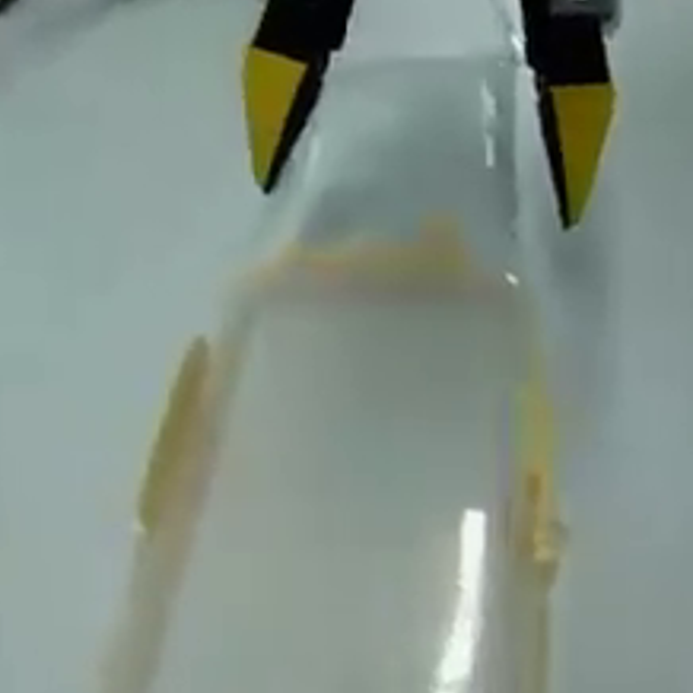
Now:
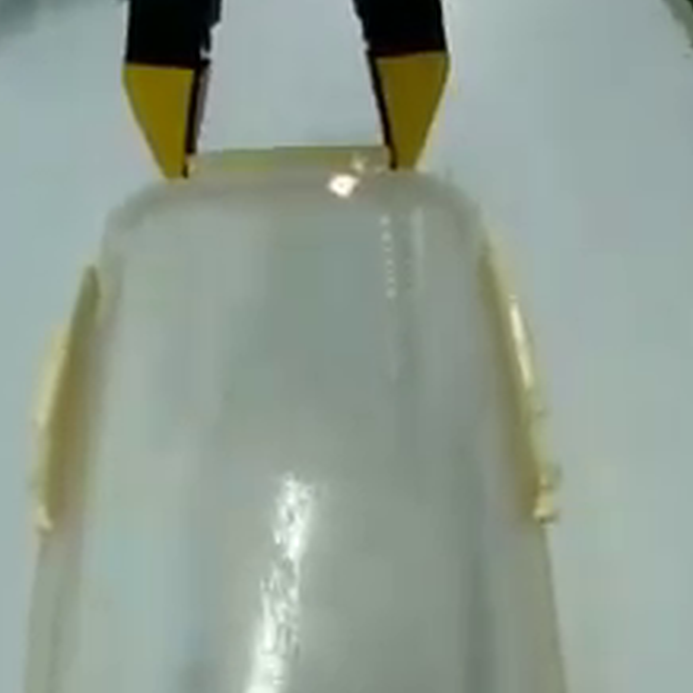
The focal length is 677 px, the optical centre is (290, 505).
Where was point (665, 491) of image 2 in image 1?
out of view
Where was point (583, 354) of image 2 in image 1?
[668, 180]
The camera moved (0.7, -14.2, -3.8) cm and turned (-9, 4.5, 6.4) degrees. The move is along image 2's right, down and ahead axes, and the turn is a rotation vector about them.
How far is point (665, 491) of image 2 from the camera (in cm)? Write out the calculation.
In image 1: out of view, so can't triangulate
Depth by eye ≈ 24.8 cm
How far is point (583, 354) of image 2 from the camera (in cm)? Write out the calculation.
In image 1: (668, 180)
Lens distortion: too large to triangulate
Depth by eye ≈ 27.7 cm
